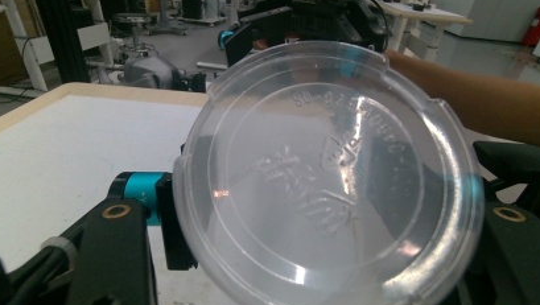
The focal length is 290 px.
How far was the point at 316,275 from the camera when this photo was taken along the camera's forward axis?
63mm

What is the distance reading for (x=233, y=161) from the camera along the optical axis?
72 millimetres

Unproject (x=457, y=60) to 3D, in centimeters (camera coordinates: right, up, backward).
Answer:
(217.1, 107.2, -331.1)

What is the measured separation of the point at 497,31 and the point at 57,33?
508.3 cm

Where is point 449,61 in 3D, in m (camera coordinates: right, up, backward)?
(2.007, 1.020, -3.195)

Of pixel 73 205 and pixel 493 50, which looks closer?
pixel 73 205

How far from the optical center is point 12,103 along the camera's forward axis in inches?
68.58

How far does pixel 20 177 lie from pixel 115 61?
254.5 cm

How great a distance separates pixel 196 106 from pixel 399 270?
54.6 centimetres

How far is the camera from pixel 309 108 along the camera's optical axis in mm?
76

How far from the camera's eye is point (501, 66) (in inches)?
128.26

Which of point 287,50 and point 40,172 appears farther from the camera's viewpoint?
point 40,172

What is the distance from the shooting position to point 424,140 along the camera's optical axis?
0.230ft

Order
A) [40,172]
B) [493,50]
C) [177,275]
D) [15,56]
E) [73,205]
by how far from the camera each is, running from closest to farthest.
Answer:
[177,275] < [73,205] < [40,172] < [15,56] < [493,50]

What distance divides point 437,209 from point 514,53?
5236 millimetres

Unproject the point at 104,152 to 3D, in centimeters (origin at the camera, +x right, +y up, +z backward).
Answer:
(-23.2, 0.0, -39.8)

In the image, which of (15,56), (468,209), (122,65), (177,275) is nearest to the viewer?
(468,209)

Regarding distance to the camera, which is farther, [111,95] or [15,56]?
[15,56]

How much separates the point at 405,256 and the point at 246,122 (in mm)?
49

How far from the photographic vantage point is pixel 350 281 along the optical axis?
0.203 ft

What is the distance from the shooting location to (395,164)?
6.9 cm

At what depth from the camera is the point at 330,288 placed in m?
0.06
